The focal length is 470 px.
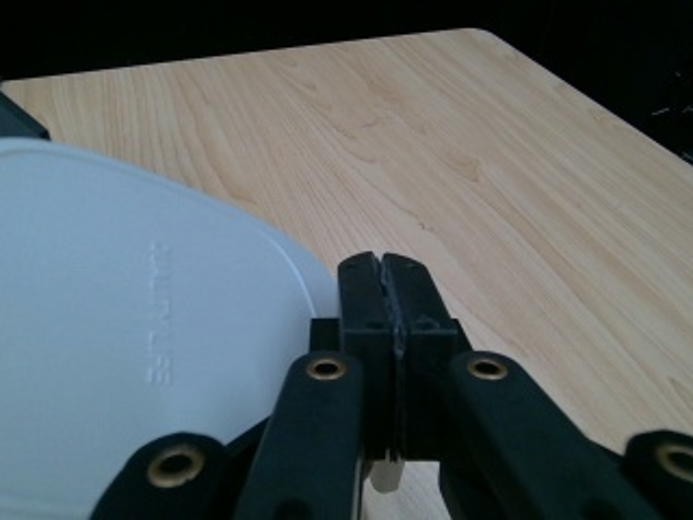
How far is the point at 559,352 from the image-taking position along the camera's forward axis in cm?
24.9

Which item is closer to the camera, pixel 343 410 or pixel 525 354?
pixel 343 410

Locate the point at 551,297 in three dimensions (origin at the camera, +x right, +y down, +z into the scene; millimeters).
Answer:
(119, 22, 275)

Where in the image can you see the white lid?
(63, 334)

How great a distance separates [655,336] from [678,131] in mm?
1765

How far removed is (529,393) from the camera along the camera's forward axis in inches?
2.52

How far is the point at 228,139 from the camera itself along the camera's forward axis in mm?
359

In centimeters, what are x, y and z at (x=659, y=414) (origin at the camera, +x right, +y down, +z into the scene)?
(15.1, 7.5, 22.8)

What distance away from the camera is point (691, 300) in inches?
11.12

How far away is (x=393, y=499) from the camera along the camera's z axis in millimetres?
193

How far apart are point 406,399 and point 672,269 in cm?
29.5

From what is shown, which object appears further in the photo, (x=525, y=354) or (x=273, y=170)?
(x=273, y=170)

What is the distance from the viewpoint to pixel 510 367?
0.070m

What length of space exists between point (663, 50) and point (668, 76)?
0.243ft

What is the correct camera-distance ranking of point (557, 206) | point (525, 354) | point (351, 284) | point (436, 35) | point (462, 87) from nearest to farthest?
point (351, 284) < point (525, 354) < point (557, 206) < point (462, 87) < point (436, 35)

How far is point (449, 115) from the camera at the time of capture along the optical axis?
16.13 inches

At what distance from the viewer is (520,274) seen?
28.7 centimetres

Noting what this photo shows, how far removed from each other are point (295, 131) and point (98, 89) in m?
0.178
